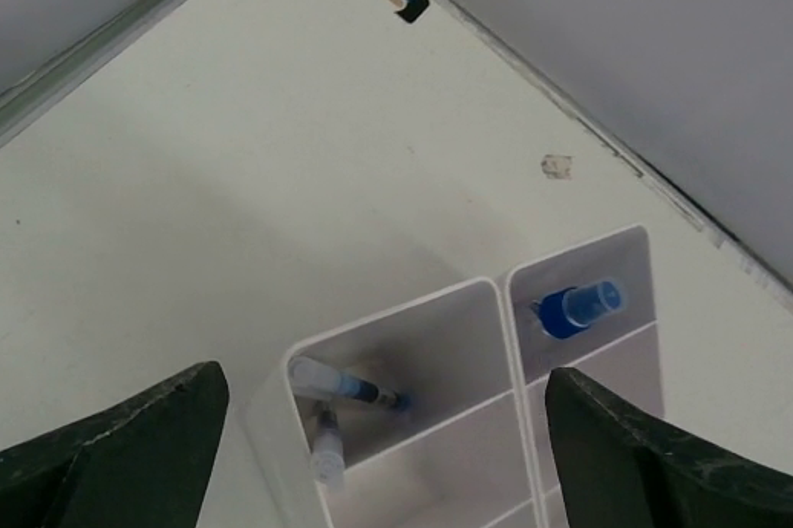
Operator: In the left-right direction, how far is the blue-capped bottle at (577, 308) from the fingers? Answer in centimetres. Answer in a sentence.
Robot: The horizontal offset in the image from the tool tip to the blue-capped bottle at (577, 308) is 8.5 cm to the right.
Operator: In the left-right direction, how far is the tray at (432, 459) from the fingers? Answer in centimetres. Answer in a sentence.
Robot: The horizontal offset in the image from the tool tip to the tray at (432, 459) is 2.0 cm to the right.
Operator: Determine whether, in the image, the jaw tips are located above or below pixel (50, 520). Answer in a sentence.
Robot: In the image, the jaw tips are above pixel (50, 520).
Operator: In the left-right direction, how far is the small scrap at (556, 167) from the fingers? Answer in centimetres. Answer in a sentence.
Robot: The horizontal offset in the image from the tool tip to the small scrap at (556, 167) is 11.9 cm to the right.
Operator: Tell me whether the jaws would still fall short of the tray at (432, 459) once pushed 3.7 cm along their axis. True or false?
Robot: True.
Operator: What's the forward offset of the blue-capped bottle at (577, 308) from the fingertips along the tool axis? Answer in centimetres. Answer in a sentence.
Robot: Measured along the approach axis, the fingertips are short of the blue-capped bottle at (577, 308) by 9.7 cm.
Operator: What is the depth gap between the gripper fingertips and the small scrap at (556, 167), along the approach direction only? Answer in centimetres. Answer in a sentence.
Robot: Projected onto the approach axis, the distance from the fingertips to the small scrap at (556, 167) comes to 29.7 cm.
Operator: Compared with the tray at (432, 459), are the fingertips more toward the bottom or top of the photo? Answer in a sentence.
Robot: The fingertips are closer to the top edge than the tray at (432, 459).
